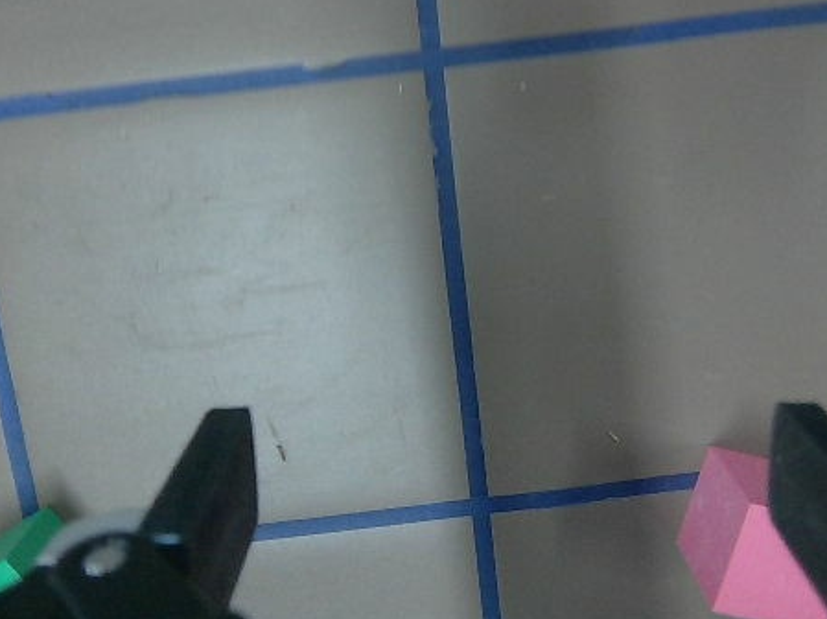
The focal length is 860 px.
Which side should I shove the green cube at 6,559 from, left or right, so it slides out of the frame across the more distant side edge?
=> left
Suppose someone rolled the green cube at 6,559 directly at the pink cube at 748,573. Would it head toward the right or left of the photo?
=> right
